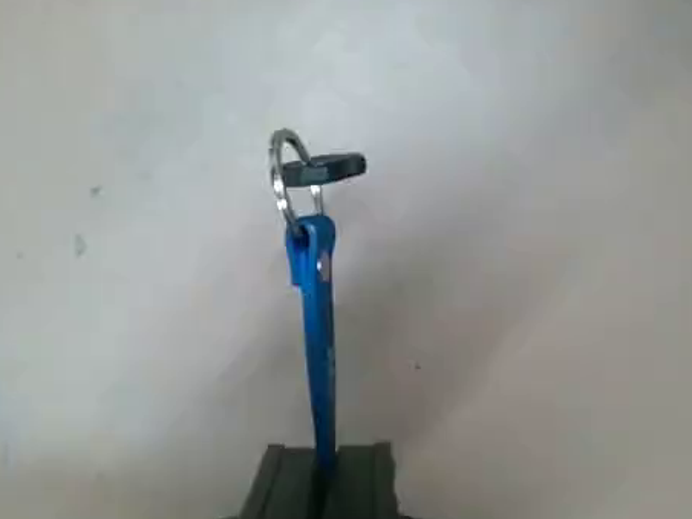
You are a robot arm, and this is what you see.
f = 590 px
distance from camera to the surface at <588, 283>? A rough figure will do.
Answer: Close to 36 cm.
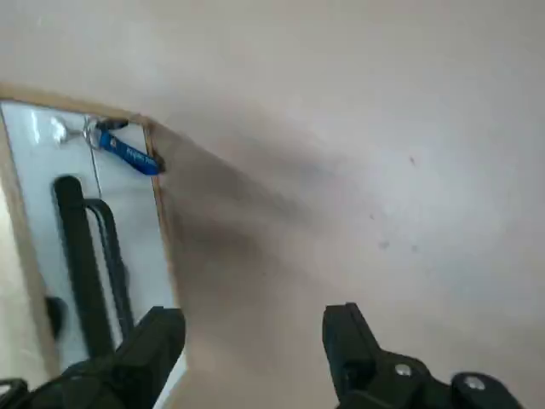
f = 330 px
distance from camera to the blue key strap at <129, 154>? A rough figure will do.
Answer: Close to 33 cm.
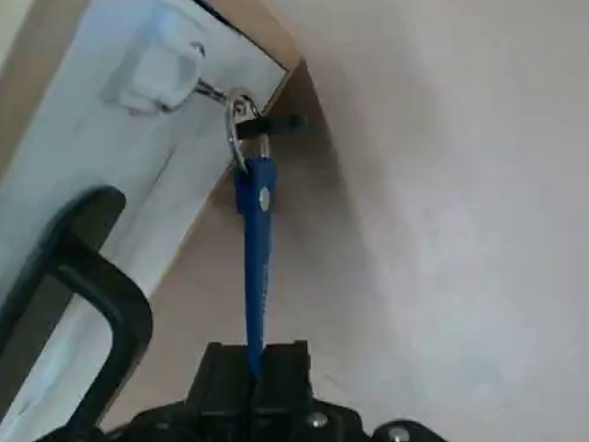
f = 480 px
distance from camera to the black handle at <91, 288>? A rough figure will do.
Answer: Close to 12 cm.
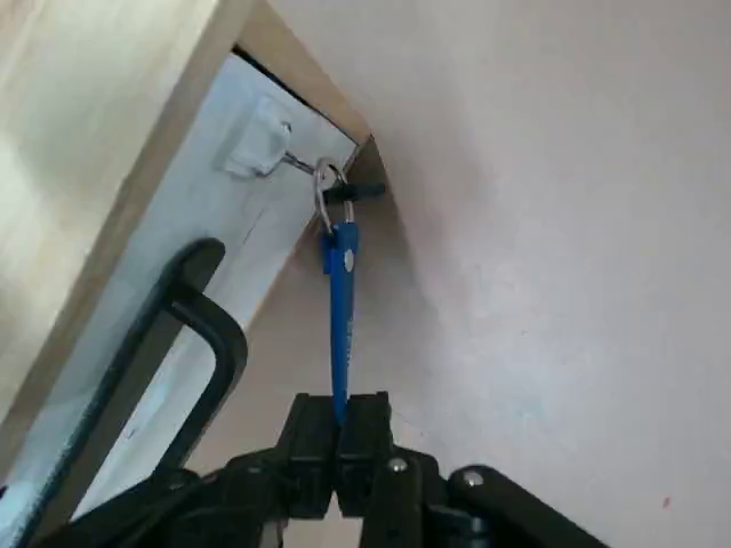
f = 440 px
distance from camera to the surface at <459, 134>? A rough figure will do.
Answer: Close to 28 cm.
